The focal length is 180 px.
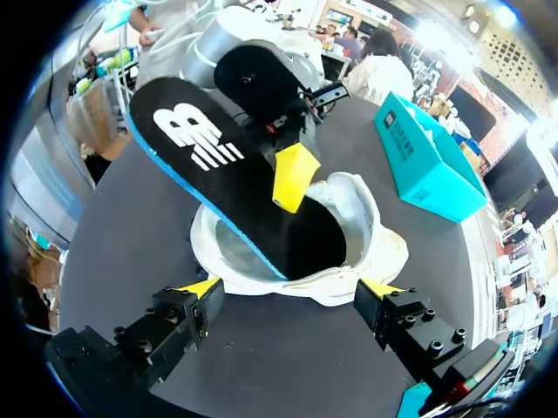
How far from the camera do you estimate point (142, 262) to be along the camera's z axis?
0.612 ft

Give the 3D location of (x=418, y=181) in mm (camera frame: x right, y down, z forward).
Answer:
(265, -68, 314)

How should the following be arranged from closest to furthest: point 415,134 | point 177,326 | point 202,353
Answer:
point 177,326, point 202,353, point 415,134

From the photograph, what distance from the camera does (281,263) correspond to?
0.115 metres

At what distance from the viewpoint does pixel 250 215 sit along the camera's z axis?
10.2 centimetres

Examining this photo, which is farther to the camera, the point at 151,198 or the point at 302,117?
the point at 151,198

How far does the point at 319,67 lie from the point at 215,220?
22.7 centimetres

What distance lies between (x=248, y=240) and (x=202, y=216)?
0.164ft

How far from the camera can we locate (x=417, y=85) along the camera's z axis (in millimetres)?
2669

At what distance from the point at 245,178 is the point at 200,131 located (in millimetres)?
39

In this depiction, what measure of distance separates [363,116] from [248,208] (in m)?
0.621

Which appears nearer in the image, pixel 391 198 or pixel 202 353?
pixel 202 353

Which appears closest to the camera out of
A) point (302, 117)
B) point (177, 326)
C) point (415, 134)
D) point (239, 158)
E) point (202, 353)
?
point (177, 326)

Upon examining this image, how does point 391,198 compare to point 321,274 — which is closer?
point 321,274

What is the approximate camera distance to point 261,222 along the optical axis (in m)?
0.109

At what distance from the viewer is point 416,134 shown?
32.6cm

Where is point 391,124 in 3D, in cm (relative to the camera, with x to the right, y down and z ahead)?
(29.0, -26.3, 43.2)

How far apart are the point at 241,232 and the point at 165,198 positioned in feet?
0.751

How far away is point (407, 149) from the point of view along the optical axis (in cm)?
35.6

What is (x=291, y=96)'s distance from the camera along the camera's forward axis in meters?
0.136

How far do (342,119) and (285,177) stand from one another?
1.574ft

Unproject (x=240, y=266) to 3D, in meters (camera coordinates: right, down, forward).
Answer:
(-0.042, 0.043, 0.144)

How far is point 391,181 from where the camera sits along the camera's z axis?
0.392 m
